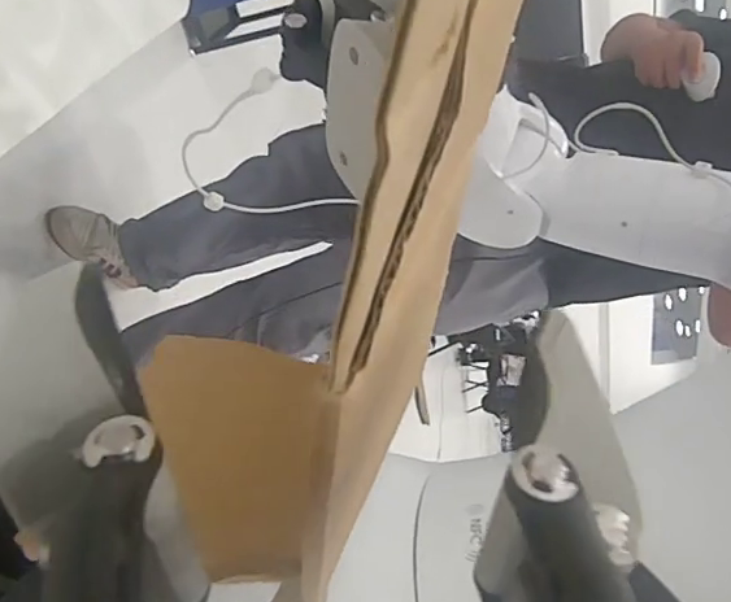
### is the point at column 21, row 17 further away than 0.25 m from cam
yes

### is the point at column 507, row 156 further away than 0.99 m from cam
no

### is the point at column 82, row 415 further away than 0.07 m from cam
yes

### is the point at column 569, row 240 further away than 1.1 m from cam
no

### is the point at column 346, row 59 further away than 0.28 m from cam
no

